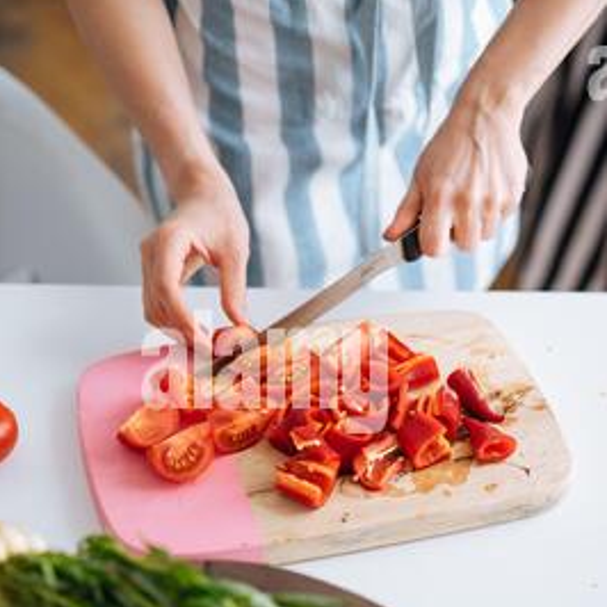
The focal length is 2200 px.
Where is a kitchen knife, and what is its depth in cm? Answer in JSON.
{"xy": [336, 290], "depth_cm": 175.9}
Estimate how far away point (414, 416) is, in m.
1.718
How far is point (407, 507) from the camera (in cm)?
166.6
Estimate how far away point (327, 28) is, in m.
2.032
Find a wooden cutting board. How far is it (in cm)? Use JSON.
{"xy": [352, 510], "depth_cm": 166.6}
